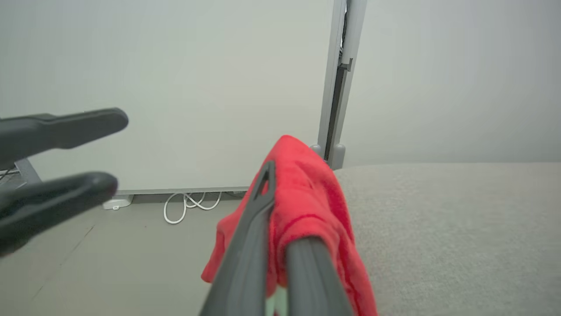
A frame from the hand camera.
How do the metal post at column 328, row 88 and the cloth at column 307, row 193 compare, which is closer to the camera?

cloth

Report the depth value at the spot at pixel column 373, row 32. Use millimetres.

544

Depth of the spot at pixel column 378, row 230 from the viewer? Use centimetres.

27.1

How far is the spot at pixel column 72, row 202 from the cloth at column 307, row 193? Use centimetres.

11.5

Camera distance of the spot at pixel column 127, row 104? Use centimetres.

59.5

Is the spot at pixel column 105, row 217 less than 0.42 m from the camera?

no

